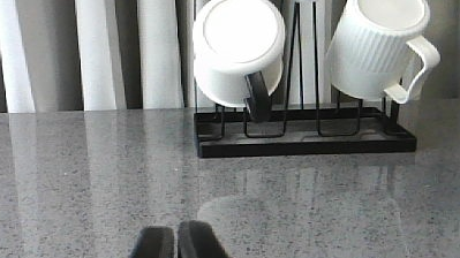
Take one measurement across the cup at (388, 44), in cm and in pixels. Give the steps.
True span ≈ 9.9 cm
Edge pixels: (337, 24), (437, 63)
Span in the image = √((437 − 337)² + (63 − 24)²) = 107 px
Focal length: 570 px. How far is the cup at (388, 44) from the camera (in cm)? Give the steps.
Depth = focal length × true span ÷ span in the image = 570 × 9.9 ÷ 107 = 52.7 cm
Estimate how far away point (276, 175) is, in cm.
53.3
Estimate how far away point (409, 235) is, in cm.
41.6
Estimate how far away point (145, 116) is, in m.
0.744
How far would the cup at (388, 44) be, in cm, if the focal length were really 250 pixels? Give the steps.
Depth = focal length × true span ÷ span in the image = 250 × 9.9 ÷ 107 = 23.1 cm
